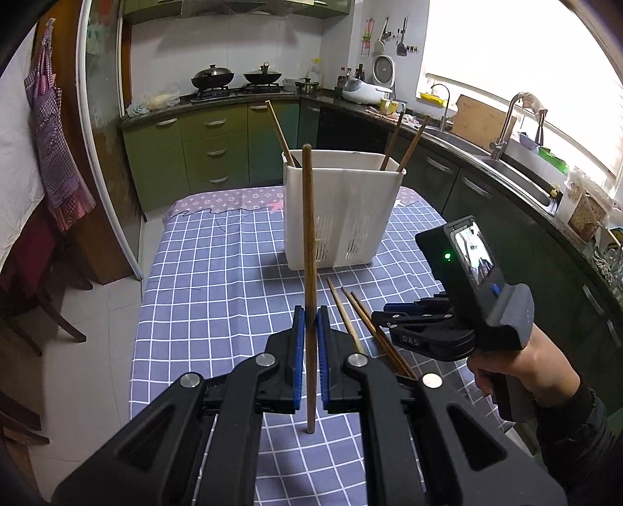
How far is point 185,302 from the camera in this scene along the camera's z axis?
0.949ft

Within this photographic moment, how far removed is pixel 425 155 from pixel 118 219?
5.003 ft

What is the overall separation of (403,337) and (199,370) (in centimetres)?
21.6

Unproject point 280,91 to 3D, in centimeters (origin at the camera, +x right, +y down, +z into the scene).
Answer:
(-22.4, -130.4, 157.8)

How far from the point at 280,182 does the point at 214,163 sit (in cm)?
62.2

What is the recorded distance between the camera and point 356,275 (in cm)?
34.9

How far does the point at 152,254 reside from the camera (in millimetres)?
1318

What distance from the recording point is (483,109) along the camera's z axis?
0.902m

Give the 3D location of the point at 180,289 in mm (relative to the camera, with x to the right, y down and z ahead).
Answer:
(-182, 49, 304)

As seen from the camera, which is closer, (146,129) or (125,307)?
(125,307)

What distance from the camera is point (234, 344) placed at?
256 millimetres

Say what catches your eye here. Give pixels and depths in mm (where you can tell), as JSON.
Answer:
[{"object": "blue checked cloth", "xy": [218, 273], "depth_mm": 333}, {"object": "sink counter", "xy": [506, 156]}, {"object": "brown wooden chopstick", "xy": [308, 234]}, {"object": "white slotted utensil holder", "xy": [351, 202], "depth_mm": 277}]

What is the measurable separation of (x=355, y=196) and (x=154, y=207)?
1776 mm

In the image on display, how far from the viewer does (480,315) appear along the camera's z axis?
134 millimetres

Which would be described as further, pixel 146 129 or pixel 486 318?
pixel 146 129

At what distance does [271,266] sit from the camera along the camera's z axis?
13.88 inches

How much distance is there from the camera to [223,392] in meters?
0.067

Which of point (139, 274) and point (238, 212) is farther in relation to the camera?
point (139, 274)
